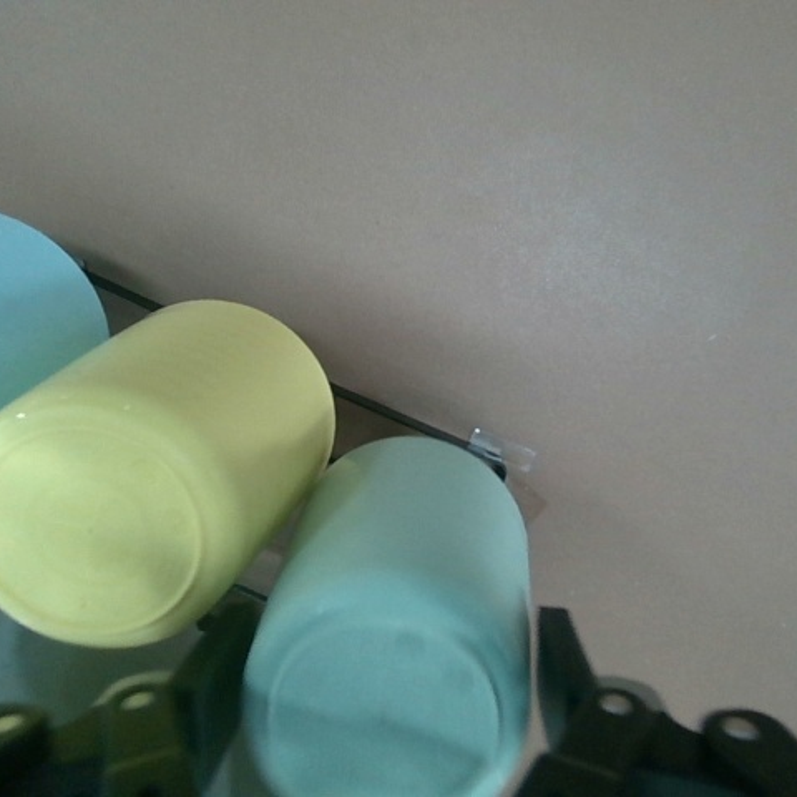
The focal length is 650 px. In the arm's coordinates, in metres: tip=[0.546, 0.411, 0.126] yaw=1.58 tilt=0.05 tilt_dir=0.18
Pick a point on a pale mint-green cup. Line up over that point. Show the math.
Pale mint-green cup: pixel (392, 638)
Going straight down, the gripper lands at: (401, 634)
Offset right in the image: about 0.001 m
Offset up in the image: about 0.025 m
Image right, in the arm's axes = (cos(yaw), sin(yaw)) = (cos(1.58), sin(1.58)) = (-0.009, 1.000)
Image up, in the arm's axes = (-sin(yaw), cos(yaw)) = (-1.000, -0.009)
Move = offset right * image right + offset up * image up = 0.001 * (-0.009, 1.000) + 0.025 * (-1.000, -0.009) = (-0.025, 0.001) m
Goal = tip + move = (0.546, 0.411) + (-0.025, 0.001) = (0.521, 0.412) m
Length of the move = sqrt((-0.025)^2 + 0.001^2) = 0.025 m
Lined up before the move (within 0.02 m)? 0.025 >= 0.02, so no
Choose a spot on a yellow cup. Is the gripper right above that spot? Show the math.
Yellow cup: pixel (143, 474)
Going straight down, the gripper lands at: (401, 634)
Offset right in the image: about -0.048 m
Offset up in the image: about 0.051 m
Image right, in the arm's axes = (cos(yaw), sin(yaw)) = (cos(1.58), sin(1.58)) = (-0.009, 1.000)
Image up, in the arm's axes = (-sin(yaw), cos(yaw)) = (-1.000, -0.009)
Move = offset right * image right + offset up * image up = -0.048 * (-0.009, 1.000) + 0.051 * (-1.000, -0.009) = (-0.051, -0.048) m
Goal = tip + move = (0.546, 0.411) + (-0.051, -0.048) = (0.495, 0.363) m
Length of the move = sqrt((-0.051)^2 + (-0.048)^2) = 0.070 m
Lined up (within 0.02 m)? 0.070 >= 0.02, so no
